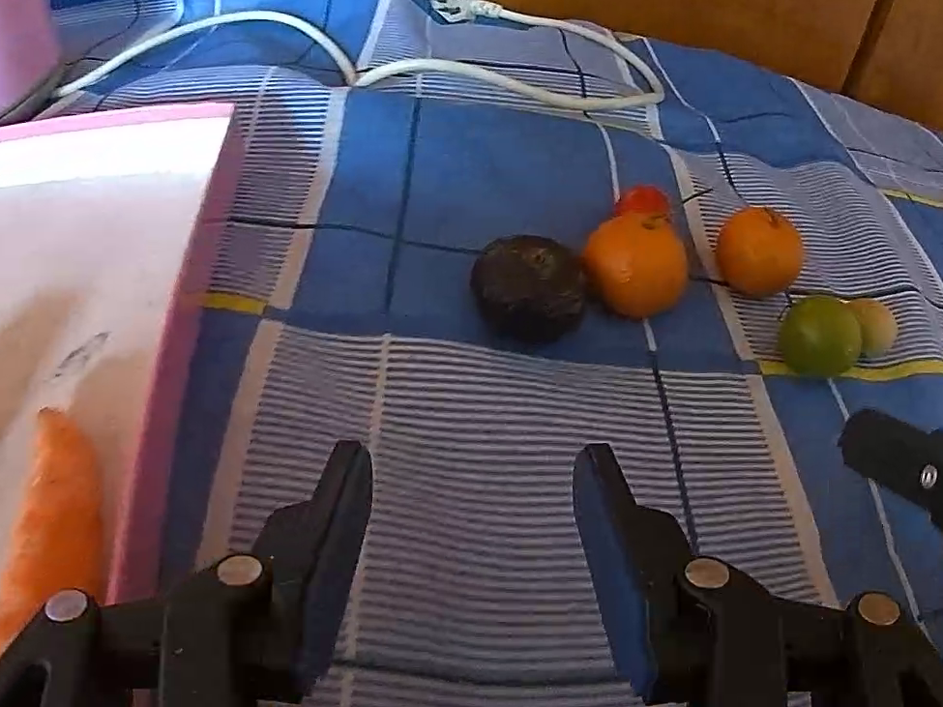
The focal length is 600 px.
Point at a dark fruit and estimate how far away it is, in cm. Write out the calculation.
Pixel: (531, 283)
Edge pixels: (471, 289), (586, 289)
Span in pixels = 586 − 471 = 115 px
Physical span ≈ 3.8 cm
Depth = focal length × physical span / span in pixels = 600 × 3.8 / 115 = 19.8 cm
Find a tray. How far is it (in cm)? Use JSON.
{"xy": [26, 266], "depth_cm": 18.7}
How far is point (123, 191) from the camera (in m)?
0.219
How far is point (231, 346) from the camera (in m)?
0.178
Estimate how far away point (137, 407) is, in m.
0.154
